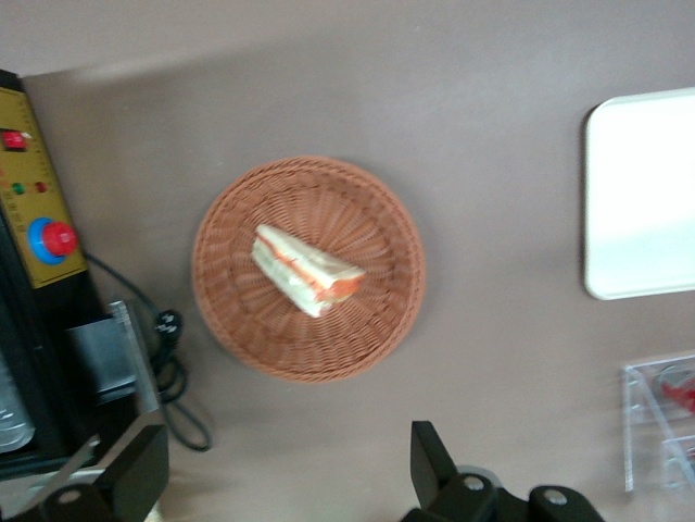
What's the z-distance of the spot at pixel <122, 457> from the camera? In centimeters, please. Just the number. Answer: 11.7
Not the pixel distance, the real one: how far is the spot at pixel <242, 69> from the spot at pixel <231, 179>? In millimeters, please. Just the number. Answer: 138
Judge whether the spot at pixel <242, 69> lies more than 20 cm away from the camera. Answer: yes
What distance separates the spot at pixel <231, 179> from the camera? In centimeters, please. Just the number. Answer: 55.0
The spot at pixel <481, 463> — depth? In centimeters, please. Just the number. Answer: 64.0
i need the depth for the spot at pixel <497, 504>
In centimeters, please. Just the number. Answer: 9.9
